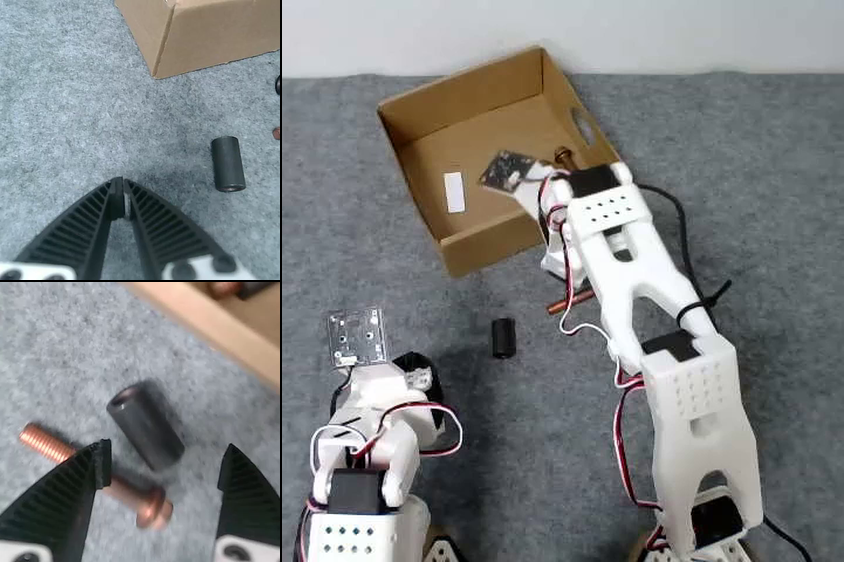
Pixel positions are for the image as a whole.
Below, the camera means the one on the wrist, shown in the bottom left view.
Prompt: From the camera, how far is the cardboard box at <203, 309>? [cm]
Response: About 5.9 cm

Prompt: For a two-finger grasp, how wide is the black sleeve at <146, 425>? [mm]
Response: About 18 mm

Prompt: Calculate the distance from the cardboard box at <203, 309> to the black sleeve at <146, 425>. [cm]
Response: About 6.9 cm

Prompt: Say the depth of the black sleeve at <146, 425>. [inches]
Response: About 4.8 in

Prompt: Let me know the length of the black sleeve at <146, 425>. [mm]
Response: About 37 mm

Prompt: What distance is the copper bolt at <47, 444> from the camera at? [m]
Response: About 0.130 m

